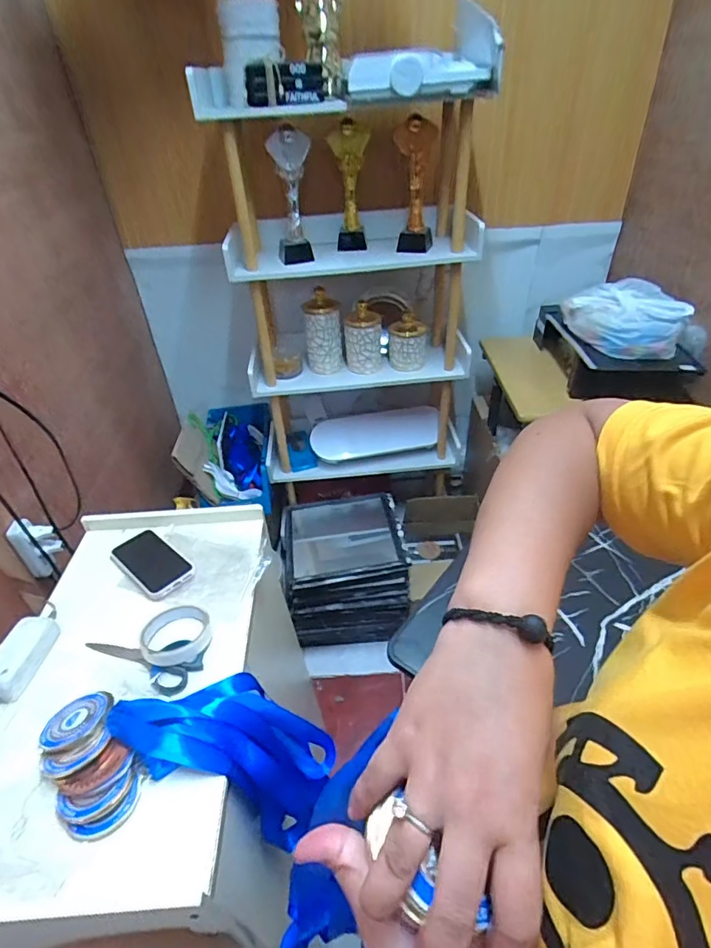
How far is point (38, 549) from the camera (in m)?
0.831
